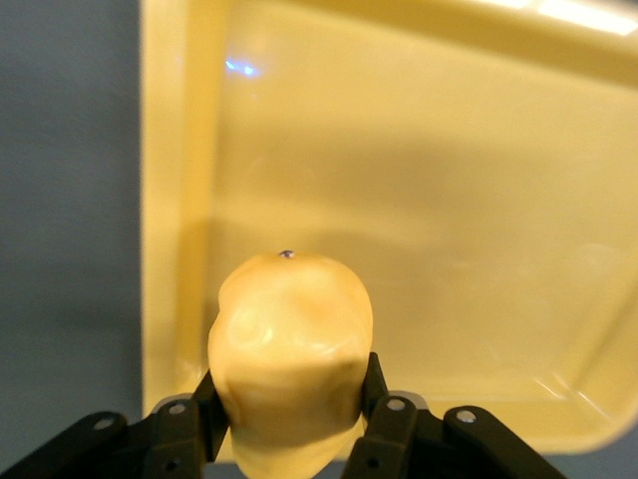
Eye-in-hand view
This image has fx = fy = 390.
how far away is the point at column 439, row 308 from the camera in this shot
In centimetres, please. A rough figure will do.

24

How far back from the lens is the orange-yellow potato, in centimetres? A rough figure will do. Not visible? Then just say "None".

12

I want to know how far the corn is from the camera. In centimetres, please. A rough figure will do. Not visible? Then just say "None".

None

